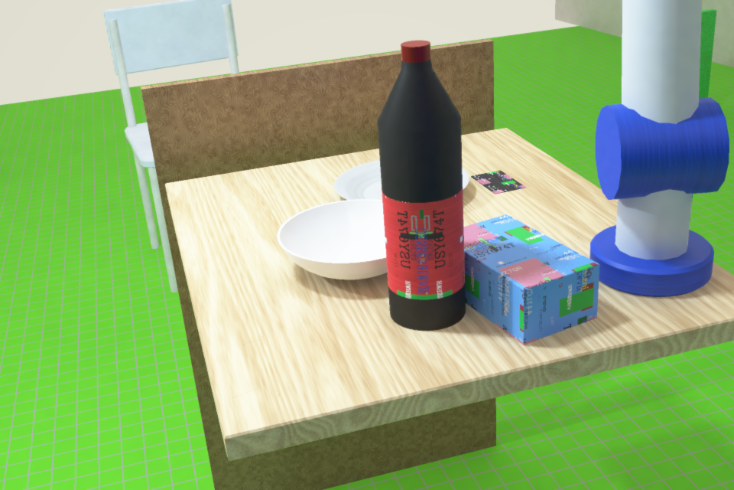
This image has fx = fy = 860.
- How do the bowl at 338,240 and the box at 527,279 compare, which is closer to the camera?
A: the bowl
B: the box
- B: the box
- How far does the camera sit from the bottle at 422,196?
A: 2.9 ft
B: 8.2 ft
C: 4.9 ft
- A: 2.9 ft
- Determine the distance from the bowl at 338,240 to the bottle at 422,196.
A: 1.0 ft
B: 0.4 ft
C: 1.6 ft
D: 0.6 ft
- A: 1.0 ft
